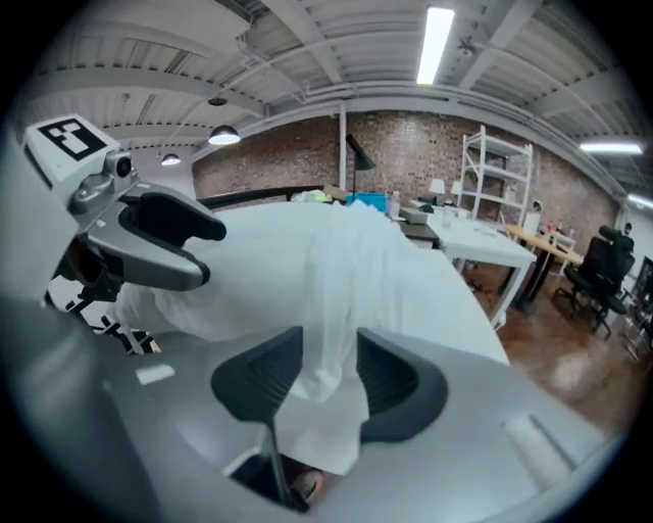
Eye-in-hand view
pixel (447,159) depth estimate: 77.5 inches
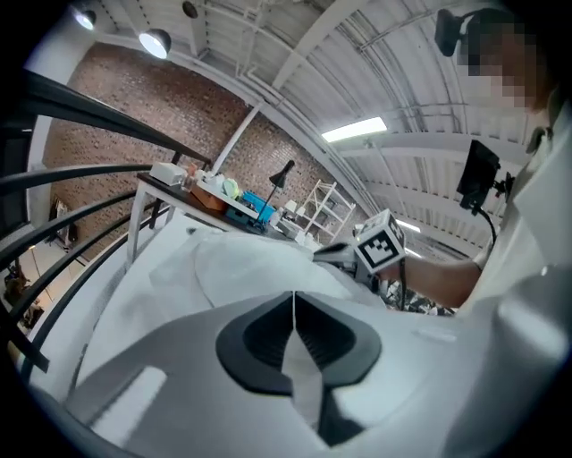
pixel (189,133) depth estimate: 75.7 inches
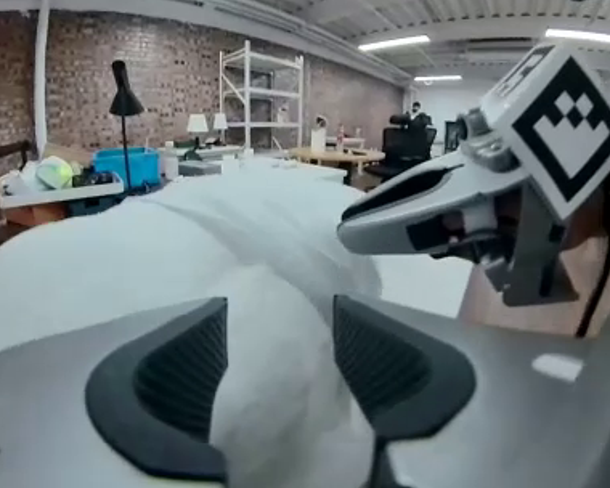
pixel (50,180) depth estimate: 18.4 inches
